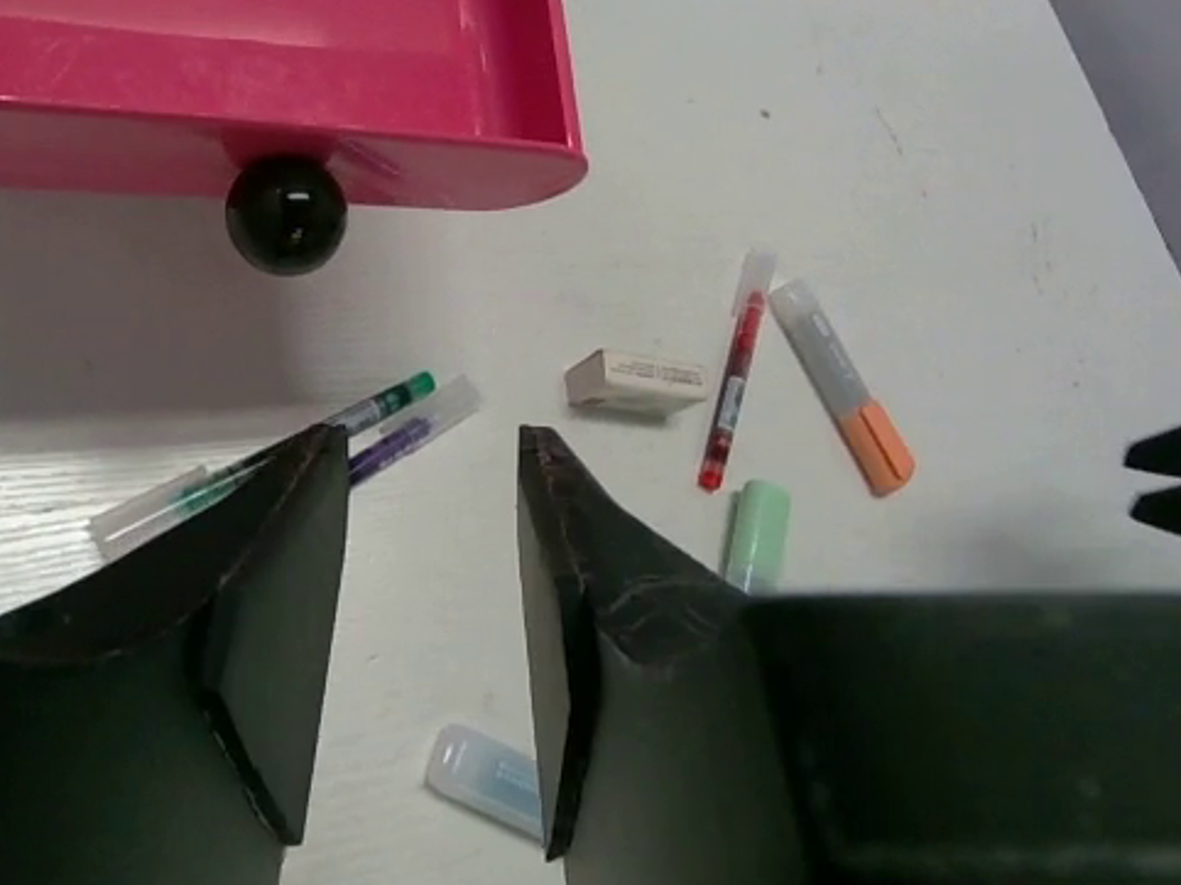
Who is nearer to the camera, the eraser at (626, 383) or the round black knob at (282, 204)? round black knob
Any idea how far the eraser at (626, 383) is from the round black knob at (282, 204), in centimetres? 21
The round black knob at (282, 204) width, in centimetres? 3
